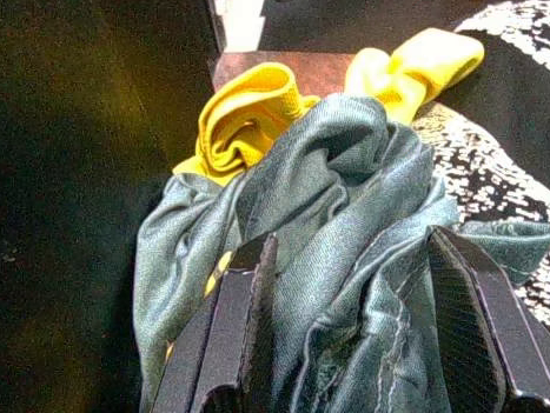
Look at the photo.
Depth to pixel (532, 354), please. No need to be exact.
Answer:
3 inches
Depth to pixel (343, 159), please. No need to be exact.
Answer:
6 inches
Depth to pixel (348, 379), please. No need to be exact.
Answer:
4 inches
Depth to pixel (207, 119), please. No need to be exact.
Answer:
8 inches
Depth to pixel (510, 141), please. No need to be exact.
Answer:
7 inches
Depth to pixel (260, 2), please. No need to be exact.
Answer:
45 inches
